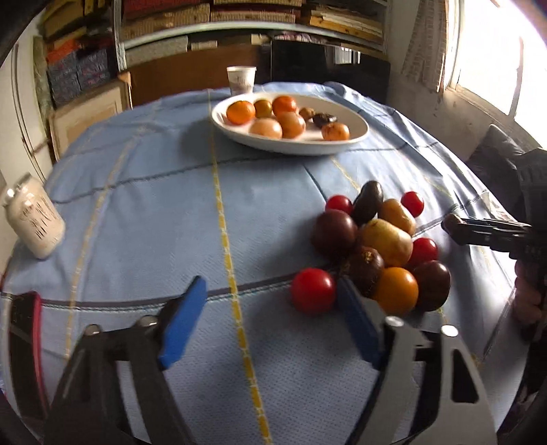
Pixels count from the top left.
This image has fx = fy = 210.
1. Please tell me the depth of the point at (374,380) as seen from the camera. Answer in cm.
9.8
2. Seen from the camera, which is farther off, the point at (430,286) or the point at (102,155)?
point at (102,155)
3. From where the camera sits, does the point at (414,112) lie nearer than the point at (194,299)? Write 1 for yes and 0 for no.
0
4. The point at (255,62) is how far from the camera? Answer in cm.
101.8
